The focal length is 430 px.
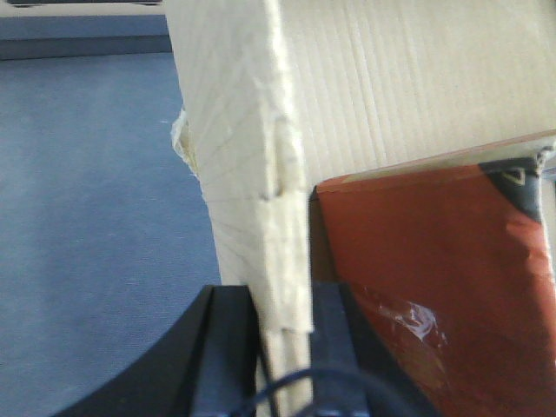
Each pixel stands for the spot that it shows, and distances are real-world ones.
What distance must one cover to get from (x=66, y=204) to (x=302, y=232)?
548 mm

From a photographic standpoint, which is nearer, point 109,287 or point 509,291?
point 509,291

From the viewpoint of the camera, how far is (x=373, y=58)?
0.894ft

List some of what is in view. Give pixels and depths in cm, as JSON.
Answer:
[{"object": "large carton", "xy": [418, 78], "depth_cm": 27.9}, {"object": "red-printed box", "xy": [435, 252], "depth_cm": 14.2}, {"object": "grey tabletop", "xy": [95, 190], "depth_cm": 57.9}]

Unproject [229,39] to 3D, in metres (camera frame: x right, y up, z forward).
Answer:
(-0.009, 0.033, 0.095)

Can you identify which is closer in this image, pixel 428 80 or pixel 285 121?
pixel 285 121

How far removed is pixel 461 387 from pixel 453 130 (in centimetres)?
17.2

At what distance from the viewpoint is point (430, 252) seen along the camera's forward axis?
145 millimetres

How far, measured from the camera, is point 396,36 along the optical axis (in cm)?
27.8

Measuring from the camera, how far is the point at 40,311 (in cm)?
48.1

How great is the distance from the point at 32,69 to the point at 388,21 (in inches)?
23.11

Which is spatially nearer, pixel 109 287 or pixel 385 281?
pixel 385 281

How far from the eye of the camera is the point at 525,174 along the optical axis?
103mm

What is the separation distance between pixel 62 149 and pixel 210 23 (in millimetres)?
568

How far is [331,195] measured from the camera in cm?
23.2

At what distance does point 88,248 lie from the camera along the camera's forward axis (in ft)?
1.735

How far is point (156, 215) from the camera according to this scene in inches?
22.56

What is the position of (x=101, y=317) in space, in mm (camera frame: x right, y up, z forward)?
(-190, -146, 490)
